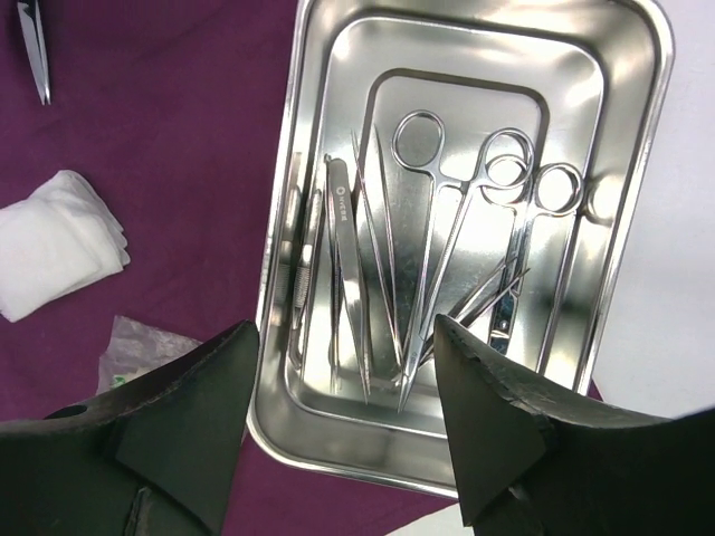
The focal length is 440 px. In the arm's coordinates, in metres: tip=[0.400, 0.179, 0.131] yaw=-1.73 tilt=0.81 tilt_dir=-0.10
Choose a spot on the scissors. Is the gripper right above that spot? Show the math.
Scissors: at (428, 164)
Where the gripper would land: (362, 293)
Gap right in the picture ≈ 0.036 m
Gap up in the picture ≈ 0.070 m
Picture right, in the arm's axes = (cos(yaw), sin(yaw)) = (cos(-1.73), sin(-1.73)) = (-0.159, -0.987)
Picture up, in the arm's axes = (-sin(yaw), cos(yaw)) = (0.987, -0.159)
Move = gap right * picture right + gap up * picture up = 0.036 * (-0.159, -0.987) + 0.070 * (0.987, -0.159) = (0.063, -0.047) m
Target = tip + move = (0.400, 0.179) + (0.063, -0.047) = (0.463, 0.132) m
Distance to move = sqrt(0.063^2 + (-0.047)^2) = 0.079 m
Lined up (within 0.02 m)? 0.079 >= 0.02, so no
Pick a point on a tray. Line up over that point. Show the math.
Tray: at (572, 73)
Where the gripper would land: (362, 293)
Gap right in the picture ≈ 0.110 m
Gap up in the picture ≈ 0.114 m
Picture right, in the arm's axes = (cos(yaw), sin(yaw)) = (cos(-1.73), sin(-1.73)) = (-0.159, -0.987)
Picture up, in the arm's axes = (-sin(yaw), cos(yaw)) = (0.987, -0.159)
Move = gap right * picture right + gap up * picture up = 0.110 * (-0.159, -0.987) + 0.114 * (0.987, -0.159) = (0.095, -0.127) m
Target = tip + move = (0.400, 0.179) + (0.095, -0.127) = (0.495, 0.052) m
Distance to move = sqrt(0.095^2 + (-0.127)^2) = 0.159 m
Lined up before the move (within 0.02 m)? 0.159 >= 0.02, so no
